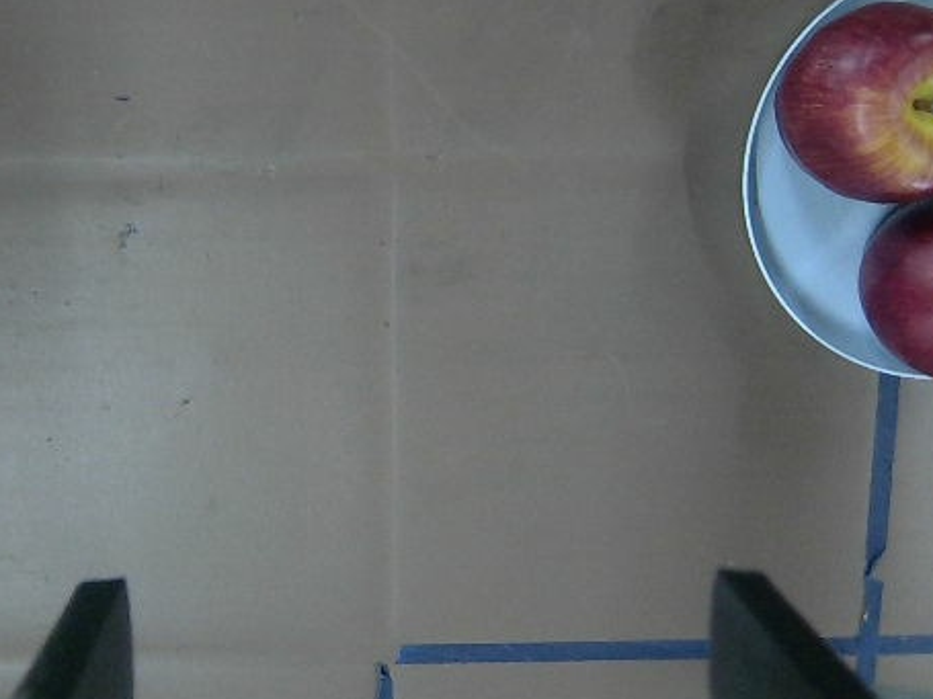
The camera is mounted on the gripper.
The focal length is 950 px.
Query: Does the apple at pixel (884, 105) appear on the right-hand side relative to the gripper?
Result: Yep.
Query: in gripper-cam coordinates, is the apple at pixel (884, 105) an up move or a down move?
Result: Up.
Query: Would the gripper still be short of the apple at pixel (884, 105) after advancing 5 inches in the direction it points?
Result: Yep.
